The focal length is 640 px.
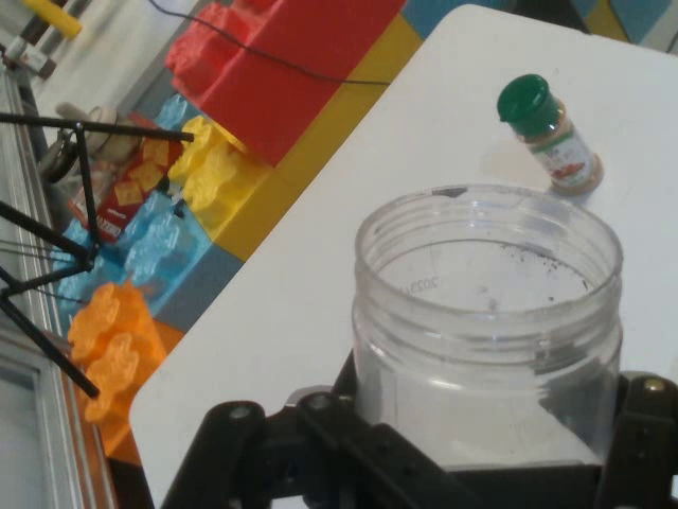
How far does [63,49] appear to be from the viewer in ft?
5.80

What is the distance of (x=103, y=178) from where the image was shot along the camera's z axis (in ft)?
3.54

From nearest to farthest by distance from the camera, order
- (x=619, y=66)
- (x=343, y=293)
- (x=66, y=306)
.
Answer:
(x=619, y=66), (x=343, y=293), (x=66, y=306)

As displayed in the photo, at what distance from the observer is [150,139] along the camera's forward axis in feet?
3.48

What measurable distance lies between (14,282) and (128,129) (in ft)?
0.94

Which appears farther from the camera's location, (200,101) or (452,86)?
(200,101)

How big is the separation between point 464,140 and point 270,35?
1.299 feet

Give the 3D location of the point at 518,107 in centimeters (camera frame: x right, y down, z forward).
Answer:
(11.5, -9.5, 42.4)

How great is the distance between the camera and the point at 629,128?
1.580ft

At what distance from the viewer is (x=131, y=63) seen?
133.0cm

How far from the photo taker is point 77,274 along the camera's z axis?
1.01m

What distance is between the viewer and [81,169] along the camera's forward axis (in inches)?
39.49

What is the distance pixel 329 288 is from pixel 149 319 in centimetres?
45.3

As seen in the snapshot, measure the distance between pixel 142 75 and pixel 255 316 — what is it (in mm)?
792

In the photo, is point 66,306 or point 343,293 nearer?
point 343,293

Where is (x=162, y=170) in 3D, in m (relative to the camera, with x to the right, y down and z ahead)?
(-0.305, -0.139, 1.085)

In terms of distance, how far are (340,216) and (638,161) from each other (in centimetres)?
28.4

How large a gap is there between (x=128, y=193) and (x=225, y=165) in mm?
201

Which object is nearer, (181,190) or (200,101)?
(200,101)

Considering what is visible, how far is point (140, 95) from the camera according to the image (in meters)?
1.27

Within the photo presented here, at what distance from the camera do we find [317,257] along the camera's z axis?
64.2 centimetres

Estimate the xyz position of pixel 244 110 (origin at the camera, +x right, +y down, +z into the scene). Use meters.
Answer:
(-0.138, -0.197, 0.893)

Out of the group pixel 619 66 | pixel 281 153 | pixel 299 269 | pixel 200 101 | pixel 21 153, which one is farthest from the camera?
pixel 21 153
